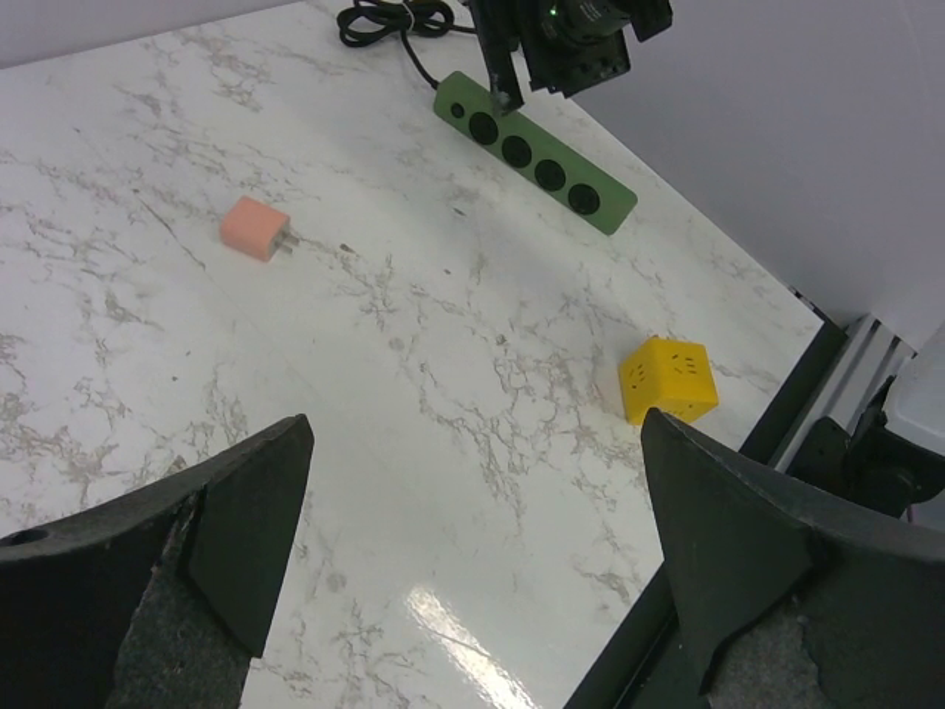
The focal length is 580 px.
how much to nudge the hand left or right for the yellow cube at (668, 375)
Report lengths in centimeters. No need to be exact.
16 cm to the right
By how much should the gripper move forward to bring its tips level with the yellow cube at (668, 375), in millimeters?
216 mm
